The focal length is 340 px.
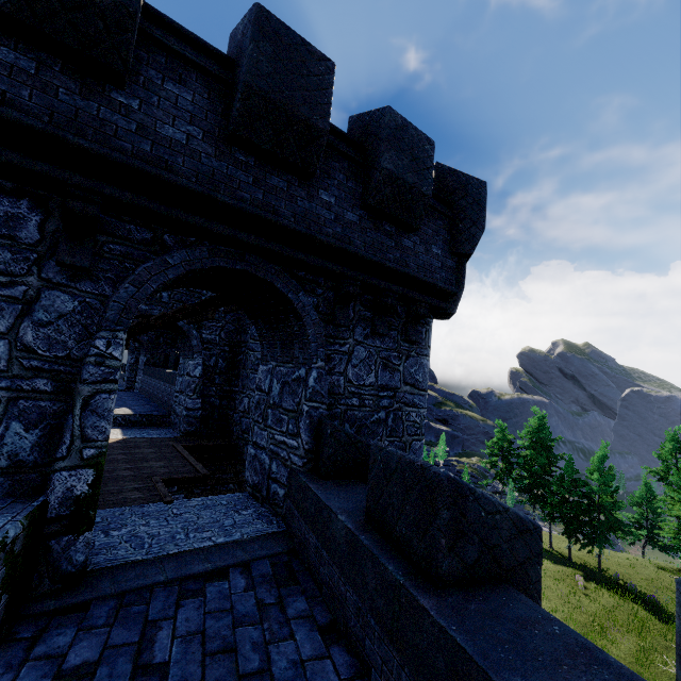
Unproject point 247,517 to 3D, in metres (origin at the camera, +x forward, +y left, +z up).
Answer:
(6.03, 1.65, -3.14)

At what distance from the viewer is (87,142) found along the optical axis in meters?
3.78

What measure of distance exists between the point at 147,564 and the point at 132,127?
5456 millimetres

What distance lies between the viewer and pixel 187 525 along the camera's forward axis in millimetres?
5531

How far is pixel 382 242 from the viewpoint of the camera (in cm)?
657

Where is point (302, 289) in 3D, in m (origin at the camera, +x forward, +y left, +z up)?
(5.96, 0.66, 0.88)

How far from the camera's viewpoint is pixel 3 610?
121 inches

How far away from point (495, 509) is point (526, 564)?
65cm

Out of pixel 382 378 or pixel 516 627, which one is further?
pixel 382 378

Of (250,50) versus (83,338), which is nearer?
(83,338)

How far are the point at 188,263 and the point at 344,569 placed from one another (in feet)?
14.3

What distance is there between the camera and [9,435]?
372 centimetres

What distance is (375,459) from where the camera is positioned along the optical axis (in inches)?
155

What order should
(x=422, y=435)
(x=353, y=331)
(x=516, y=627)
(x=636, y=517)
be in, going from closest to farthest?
(x=516, y=627) → (x=353, y=331) → (x=422, y=435) → (x=636, y=517)

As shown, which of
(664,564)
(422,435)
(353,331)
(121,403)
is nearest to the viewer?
(353,331)

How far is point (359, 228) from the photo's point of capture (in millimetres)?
6223

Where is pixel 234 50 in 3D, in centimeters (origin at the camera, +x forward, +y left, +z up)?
(508, 158, 433)

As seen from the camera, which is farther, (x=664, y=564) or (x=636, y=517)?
(x=636, y=517)

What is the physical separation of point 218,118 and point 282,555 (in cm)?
631

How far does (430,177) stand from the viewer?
668 cm

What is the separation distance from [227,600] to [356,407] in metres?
3.64

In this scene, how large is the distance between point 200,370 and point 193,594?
9179 mm

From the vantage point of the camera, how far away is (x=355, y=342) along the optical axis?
6734 millimetres
